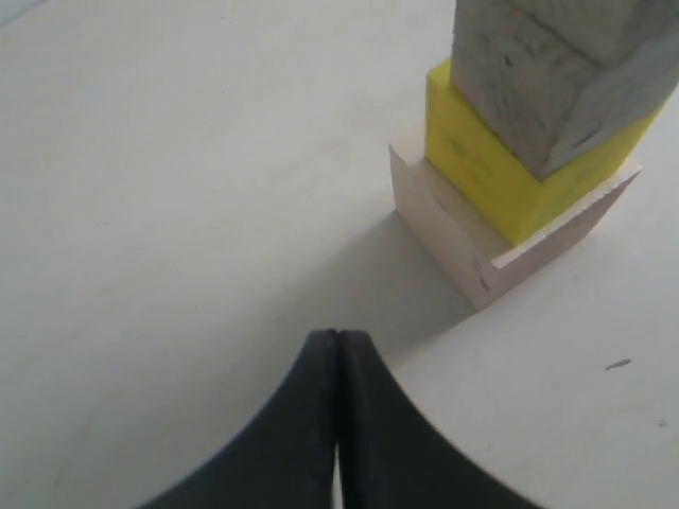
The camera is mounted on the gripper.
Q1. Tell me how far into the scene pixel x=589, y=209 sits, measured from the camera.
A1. It's about 0.23 metres away.

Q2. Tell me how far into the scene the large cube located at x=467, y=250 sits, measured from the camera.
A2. It's about 0.24 metres away.

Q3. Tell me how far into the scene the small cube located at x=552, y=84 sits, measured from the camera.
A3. It's about 0.14 metres away.

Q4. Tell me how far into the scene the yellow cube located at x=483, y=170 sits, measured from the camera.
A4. It's about 0.20 metres away.

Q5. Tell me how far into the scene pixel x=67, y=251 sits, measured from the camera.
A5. It's about 0.34 metres away.

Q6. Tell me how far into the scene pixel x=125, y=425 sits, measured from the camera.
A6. It's about 0.30 metres away.

